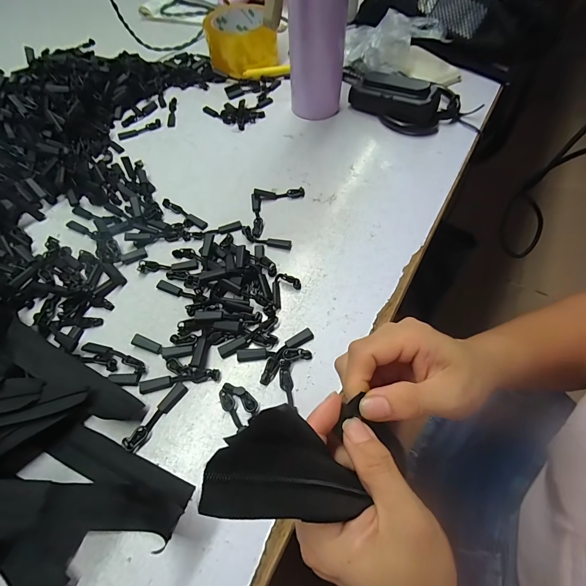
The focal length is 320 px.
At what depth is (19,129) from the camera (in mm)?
362

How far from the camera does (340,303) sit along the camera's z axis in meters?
0.280

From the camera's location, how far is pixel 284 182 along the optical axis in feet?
1.189

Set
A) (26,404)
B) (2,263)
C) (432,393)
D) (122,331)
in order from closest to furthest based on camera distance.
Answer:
(432,393) → (26,404) → (122,331) → (2,263)

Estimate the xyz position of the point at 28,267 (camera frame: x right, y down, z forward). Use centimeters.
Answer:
(-25.1, -2.4, 30.1)

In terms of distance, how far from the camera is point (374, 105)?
1.312 ft

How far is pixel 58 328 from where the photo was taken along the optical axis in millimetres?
275

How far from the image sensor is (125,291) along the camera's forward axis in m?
0.295

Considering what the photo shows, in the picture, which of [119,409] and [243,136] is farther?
[243,136]

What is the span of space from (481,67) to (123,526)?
2.104 feet

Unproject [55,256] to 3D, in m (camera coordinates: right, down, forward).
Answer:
(-0.231, -0.035, 0.310)

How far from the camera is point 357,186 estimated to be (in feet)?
1.151

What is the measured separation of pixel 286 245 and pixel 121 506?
0.236m

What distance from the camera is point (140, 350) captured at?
10.36 inches

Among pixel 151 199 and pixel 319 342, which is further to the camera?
pixel 151 199

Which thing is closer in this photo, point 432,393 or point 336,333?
point 432,393

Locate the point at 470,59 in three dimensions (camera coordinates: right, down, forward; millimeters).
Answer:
(246, -324, 442)

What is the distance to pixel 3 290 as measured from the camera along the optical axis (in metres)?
0.287

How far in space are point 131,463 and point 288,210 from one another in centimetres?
26.0

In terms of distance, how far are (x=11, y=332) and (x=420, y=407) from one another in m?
0.309

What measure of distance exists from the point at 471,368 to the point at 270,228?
0.217m

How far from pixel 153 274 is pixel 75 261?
79 mm

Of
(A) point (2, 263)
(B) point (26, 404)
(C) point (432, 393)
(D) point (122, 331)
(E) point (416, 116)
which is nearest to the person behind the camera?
(C) point (432, 393)
